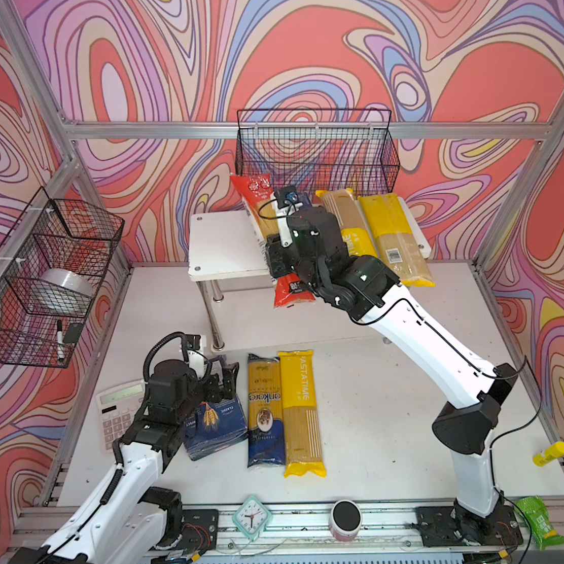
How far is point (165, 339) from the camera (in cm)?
60.9
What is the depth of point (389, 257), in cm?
72.7
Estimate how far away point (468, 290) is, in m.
1.178
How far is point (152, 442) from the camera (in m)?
0.584
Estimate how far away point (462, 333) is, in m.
1.069
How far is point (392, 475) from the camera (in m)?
0.834
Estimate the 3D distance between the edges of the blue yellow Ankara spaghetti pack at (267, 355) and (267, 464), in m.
0.268
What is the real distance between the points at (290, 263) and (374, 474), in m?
0.528
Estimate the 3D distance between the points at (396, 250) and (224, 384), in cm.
43.7
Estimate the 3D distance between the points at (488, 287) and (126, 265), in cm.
121.4
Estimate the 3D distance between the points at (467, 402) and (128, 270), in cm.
111.0
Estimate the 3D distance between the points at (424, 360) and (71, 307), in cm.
67.1
